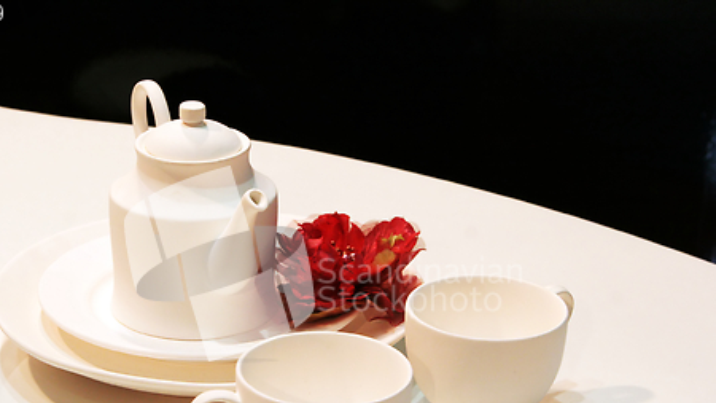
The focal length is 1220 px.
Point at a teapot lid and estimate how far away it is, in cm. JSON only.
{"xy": [191, 137], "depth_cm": 76.0}
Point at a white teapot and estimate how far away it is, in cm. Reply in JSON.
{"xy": [190, 228], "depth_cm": 73.9}
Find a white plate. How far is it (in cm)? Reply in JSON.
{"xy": [99, 359], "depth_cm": 75.7}
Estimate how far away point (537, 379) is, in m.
0.682
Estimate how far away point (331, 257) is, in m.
0.776
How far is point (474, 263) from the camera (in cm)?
92.6
